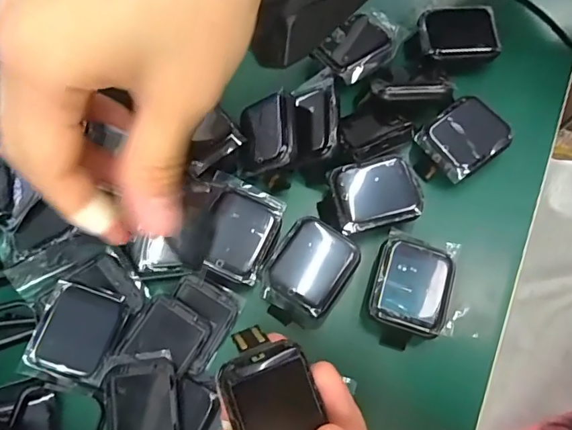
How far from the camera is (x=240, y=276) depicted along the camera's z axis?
226 mm

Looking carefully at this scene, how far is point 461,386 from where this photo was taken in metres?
0.241

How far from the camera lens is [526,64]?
0.949 feet

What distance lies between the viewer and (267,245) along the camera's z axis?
0.230m

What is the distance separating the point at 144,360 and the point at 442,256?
146mm

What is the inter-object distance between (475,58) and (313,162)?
115mm

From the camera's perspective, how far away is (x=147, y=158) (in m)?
0.161

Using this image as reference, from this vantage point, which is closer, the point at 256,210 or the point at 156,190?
the point at 156,190

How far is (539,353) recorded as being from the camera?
1.214 ft

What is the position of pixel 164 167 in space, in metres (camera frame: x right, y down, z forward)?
(-0.042, -0.016, 0.164)

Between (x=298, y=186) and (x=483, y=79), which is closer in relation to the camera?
(x=298, y=186)

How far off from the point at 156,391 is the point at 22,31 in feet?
0.499

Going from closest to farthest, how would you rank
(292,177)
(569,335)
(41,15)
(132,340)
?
(41,15) < (132,340) < (292,177) < (569,335)

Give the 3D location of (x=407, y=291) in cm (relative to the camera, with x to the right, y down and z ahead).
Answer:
(5.7, 3.5, 22.0)

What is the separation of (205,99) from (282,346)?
0.300 feet

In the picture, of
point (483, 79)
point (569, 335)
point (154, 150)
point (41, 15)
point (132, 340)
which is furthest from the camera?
point (569, 335)

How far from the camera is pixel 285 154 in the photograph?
0.237 metres

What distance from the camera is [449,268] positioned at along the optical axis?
0.737 feet

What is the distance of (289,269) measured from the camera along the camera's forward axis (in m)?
0.224

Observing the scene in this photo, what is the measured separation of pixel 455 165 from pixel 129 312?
0.176 metres

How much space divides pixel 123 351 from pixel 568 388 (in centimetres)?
31.6

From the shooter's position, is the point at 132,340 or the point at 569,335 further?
the point at 569,335

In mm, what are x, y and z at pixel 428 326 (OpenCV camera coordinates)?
(65, 51, 215)
